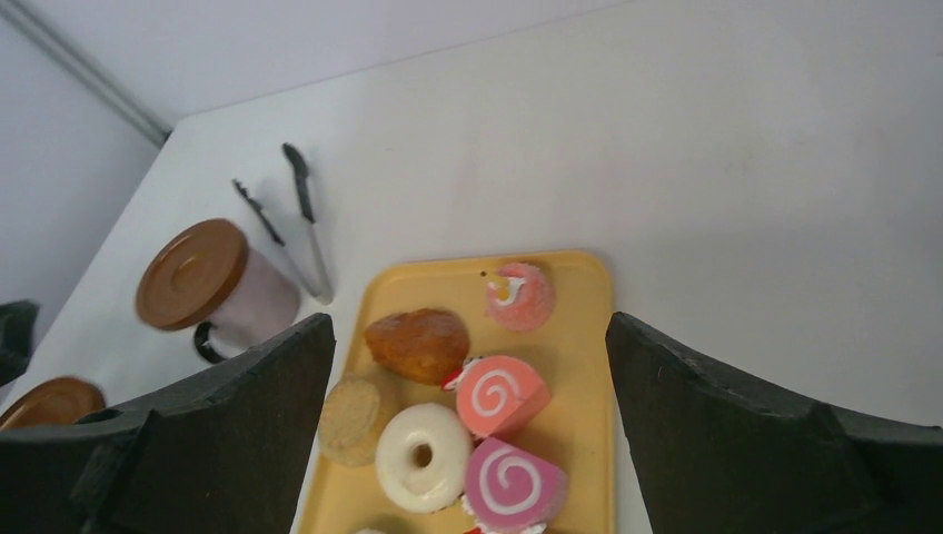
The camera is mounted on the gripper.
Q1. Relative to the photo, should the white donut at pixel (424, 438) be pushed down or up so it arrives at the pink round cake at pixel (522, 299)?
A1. up

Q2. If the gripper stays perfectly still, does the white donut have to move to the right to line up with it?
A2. Yes.

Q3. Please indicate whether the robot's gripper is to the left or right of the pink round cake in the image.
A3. left

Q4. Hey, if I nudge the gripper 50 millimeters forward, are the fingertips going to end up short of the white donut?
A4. No.

